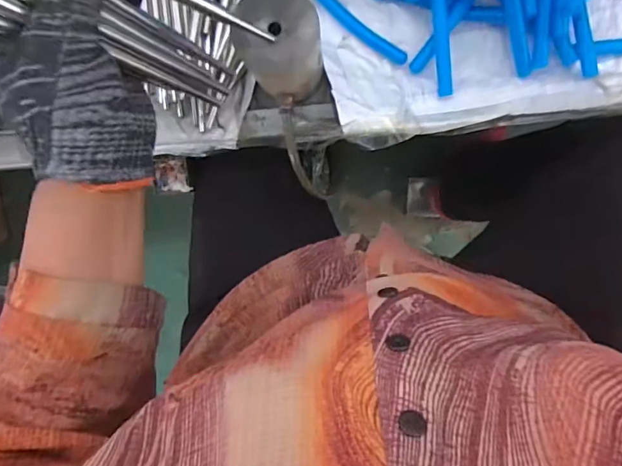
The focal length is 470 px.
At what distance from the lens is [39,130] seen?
0.238m

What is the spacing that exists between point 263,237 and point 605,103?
0.353m

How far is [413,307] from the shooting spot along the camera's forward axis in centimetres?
27.4

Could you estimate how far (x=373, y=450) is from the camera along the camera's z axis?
0.201 m

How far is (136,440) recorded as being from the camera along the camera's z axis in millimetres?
221

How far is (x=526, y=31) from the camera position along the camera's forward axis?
39.5 centimetres

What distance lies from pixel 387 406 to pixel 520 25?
13.17 inches

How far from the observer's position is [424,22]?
16.44 inches

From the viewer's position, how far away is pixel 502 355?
0.792 feet

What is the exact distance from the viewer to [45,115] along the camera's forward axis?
0.234 metres

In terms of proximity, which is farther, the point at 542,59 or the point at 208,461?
the point at 542,59

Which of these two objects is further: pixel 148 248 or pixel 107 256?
pixel 148 248

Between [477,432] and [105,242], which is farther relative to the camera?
[105,242]

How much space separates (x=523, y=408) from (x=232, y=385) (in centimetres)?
13.5

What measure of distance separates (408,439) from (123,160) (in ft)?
0.655

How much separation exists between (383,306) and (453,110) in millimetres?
222

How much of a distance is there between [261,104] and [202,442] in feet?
1.047

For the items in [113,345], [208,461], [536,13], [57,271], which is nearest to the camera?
[208,461]

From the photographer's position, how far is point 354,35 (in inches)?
16.79

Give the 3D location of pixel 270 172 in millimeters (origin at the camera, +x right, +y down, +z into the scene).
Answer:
(-47, -69, 534)

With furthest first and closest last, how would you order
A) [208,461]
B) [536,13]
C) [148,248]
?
[148,248], [536,13], [208,461]

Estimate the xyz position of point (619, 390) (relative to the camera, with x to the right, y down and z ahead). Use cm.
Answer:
(13.9, 7.1, 21.8)

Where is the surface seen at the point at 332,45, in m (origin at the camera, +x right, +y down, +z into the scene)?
(0.020, -0.173, 0.427)
